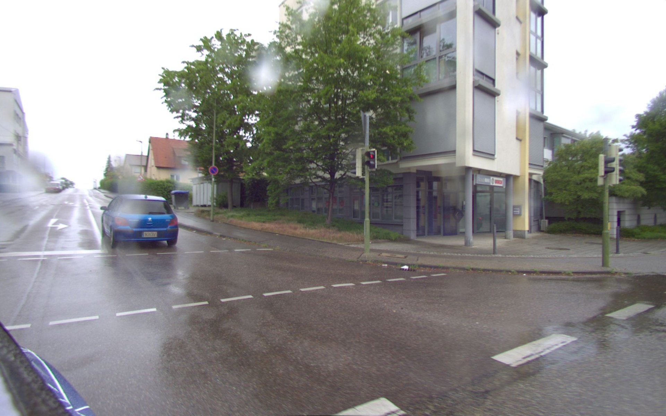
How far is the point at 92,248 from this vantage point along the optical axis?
9.58 meters

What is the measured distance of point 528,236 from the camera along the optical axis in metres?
16.3

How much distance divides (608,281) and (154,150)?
195 ft

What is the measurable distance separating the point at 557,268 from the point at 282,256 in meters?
7.14

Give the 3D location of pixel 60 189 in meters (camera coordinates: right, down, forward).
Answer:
(-50.16, -3.27, 64.95)

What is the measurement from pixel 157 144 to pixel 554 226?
5682 centimetres

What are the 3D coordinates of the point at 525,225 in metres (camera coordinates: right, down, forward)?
(9.29, 0.83, 16.25)

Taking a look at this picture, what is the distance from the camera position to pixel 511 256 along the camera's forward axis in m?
10.5

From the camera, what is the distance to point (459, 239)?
15.2m

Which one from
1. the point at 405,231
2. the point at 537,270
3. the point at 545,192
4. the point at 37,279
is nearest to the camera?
the point at 37,279

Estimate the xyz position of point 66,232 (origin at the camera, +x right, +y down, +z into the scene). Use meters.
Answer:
(-9.46, 0.91, 12.53)

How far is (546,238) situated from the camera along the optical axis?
1615 centimetres

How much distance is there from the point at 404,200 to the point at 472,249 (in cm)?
436

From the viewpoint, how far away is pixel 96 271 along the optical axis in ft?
22.8

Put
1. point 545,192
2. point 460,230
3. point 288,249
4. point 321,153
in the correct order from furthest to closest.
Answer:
1. point 545,192
2. point 460,230
3. point 321,153
4. point 288,249

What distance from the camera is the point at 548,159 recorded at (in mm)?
19697

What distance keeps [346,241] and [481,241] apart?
20.0 feet

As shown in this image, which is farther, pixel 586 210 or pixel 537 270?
pixel 586 210

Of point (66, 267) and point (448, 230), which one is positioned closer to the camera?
point (66, 267)

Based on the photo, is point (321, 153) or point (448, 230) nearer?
point (321, 153)

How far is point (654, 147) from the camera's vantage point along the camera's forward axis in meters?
18.6

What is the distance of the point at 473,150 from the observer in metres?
12.8

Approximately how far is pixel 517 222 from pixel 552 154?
6753 mm
